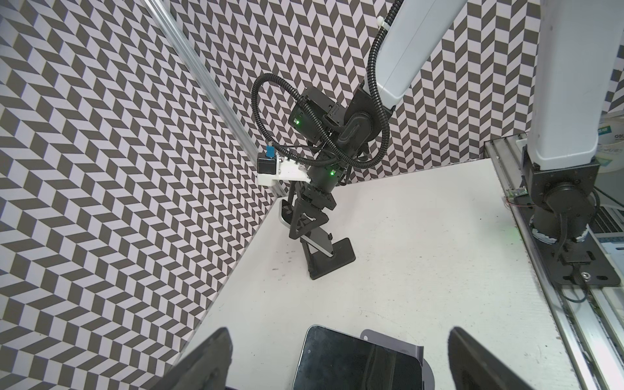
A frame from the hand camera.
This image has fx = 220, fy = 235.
- If the gripper wants to steer clear of the silver-edged phone at [315, 244], which way should it move laterally? Answer in JSON.
- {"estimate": "right"}
- What displacement of the black phone stand at [332, 261], in camera-frame left/right, up/down and forward/back, would make it coincide with the silver-edged phone at [315, 244]? Use cm. Use signs: + is left and down and forward. Answer in JSON.
- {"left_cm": 3.6, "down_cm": -4.2, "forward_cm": -3.9}
